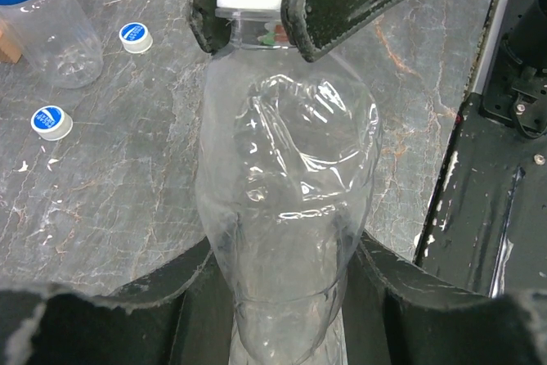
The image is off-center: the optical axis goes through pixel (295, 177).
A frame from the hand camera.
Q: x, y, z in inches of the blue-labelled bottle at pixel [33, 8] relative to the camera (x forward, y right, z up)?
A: (10.8, -8.1, 5.2)
